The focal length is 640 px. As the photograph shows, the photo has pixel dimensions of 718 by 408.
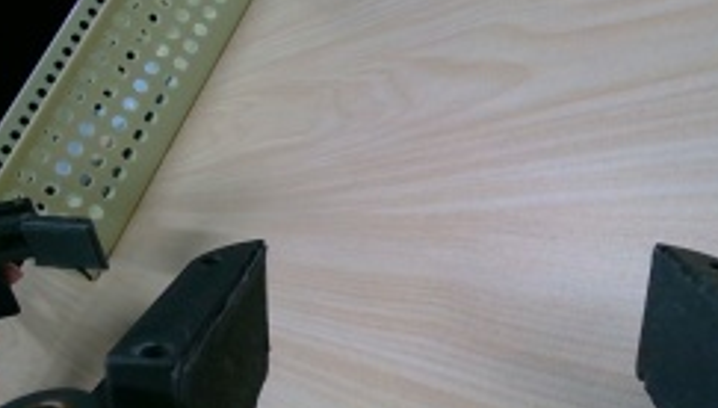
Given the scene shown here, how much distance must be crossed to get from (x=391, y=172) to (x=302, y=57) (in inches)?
5.90

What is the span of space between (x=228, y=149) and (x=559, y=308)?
264mm

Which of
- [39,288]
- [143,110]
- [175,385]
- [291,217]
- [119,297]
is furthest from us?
[39,288]

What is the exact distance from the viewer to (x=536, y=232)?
0.555 ft

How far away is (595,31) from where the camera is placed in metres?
0.192

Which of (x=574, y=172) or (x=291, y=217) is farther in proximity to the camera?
(x=291, y=217)

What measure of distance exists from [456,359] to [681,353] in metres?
0.089

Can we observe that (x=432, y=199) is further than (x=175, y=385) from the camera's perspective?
Yes

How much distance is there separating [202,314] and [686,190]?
114mm

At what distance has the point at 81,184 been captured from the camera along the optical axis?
1.413 feet

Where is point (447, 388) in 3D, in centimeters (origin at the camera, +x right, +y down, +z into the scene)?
(2.3, 4.8, 16.5)

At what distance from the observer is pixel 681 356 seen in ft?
0.275

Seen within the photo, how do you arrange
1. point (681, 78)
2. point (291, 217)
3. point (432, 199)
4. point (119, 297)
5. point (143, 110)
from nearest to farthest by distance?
1. point (681, 78)
2. point (432, 199)
3. point (291, 217)
4. point (119, 297)
5. point (143, 110)

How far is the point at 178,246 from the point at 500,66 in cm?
21.6

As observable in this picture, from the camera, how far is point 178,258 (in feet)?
1.149

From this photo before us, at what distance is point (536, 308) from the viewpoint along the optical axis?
0.156m

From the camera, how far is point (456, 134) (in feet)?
0.719

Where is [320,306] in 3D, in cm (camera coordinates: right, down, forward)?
(-1.3, 3.6, 22.8)

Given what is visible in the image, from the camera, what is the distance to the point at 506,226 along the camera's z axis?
0.588ft

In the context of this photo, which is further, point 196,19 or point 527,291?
point 196,19

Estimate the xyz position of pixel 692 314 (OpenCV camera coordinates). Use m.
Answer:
(0.043, 0.014, 0.080)

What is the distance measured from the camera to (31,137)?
0.411 m

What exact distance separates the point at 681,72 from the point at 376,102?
0.442 ft
